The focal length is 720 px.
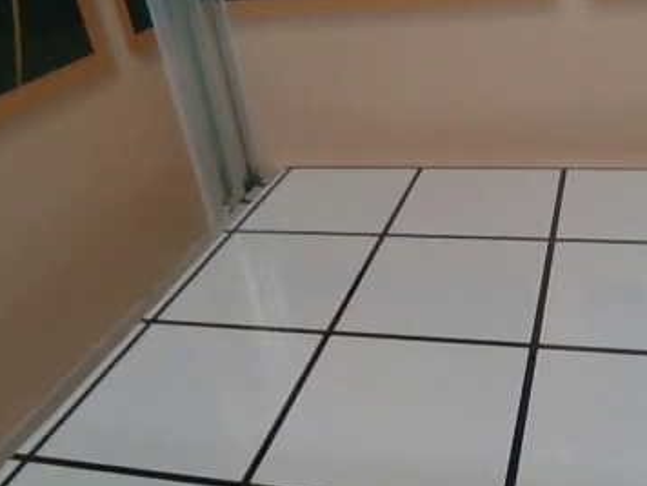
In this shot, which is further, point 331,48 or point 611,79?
point 331,48

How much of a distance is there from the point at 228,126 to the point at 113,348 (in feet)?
0.763

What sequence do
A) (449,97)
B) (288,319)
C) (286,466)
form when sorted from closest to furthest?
(286,466) → (288,319) → (449,97)

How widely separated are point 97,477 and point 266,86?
1.131ft

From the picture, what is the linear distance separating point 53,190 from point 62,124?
0.131ft

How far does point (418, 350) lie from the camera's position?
1.081 ft

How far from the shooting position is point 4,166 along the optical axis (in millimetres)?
399

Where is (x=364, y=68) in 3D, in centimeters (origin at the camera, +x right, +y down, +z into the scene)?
(3.1, -12.3, 52.8)

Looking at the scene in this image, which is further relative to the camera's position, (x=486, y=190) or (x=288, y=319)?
(x=486, y=190)

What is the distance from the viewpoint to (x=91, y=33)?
1.538 ft

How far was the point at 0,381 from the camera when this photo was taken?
381 mm

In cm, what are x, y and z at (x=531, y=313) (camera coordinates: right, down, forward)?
(10.1, 3.4, 33.9)

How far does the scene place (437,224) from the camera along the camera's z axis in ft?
1.437

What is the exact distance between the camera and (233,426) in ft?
0.997

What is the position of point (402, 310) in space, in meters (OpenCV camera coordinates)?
(0.040, 0.034, 0.360)

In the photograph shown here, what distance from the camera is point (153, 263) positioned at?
506 mm

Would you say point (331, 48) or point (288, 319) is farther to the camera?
point (331, 48)

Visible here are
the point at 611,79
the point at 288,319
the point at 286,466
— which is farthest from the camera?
the point at 611,79

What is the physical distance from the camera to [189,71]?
21.11 inches

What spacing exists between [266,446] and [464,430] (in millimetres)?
81

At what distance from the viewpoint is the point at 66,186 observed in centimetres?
43.7

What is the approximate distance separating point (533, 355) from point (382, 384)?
0.069 metres

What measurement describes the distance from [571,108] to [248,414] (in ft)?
1.030
